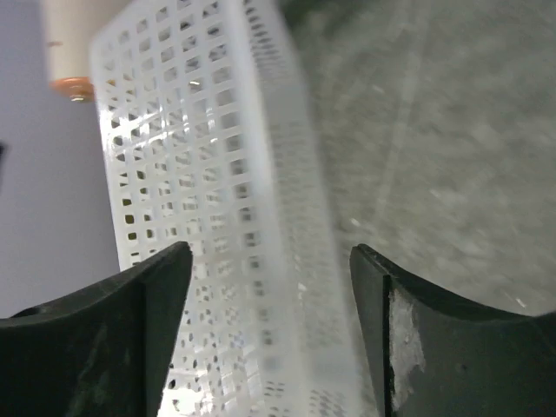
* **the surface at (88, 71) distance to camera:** 53.8 cm
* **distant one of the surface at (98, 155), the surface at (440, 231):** the surface at (98, 155)
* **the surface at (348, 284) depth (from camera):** 37.4 cm
